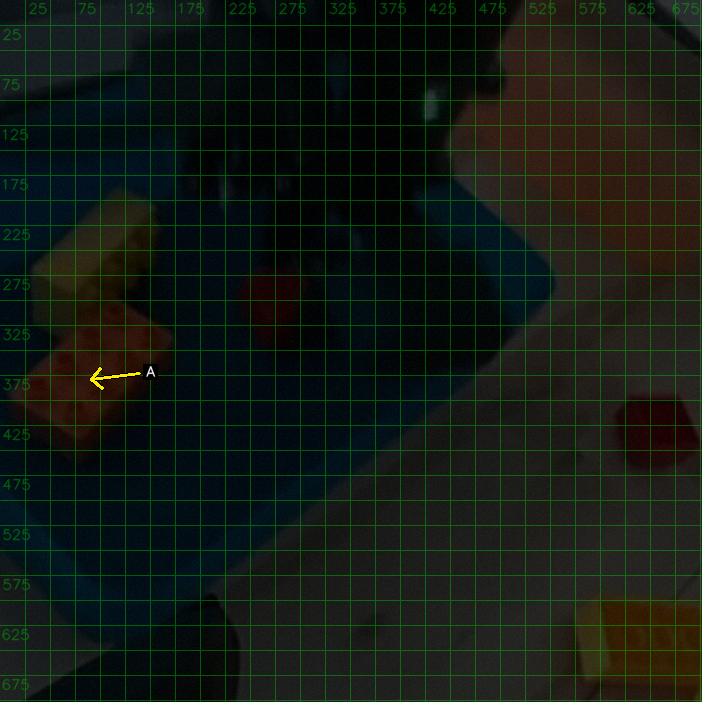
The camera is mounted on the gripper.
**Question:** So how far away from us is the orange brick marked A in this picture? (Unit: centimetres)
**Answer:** 33.8 cm

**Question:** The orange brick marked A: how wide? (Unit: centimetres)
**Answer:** 3.6 cm

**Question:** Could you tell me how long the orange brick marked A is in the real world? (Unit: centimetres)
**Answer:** 6.7 cm

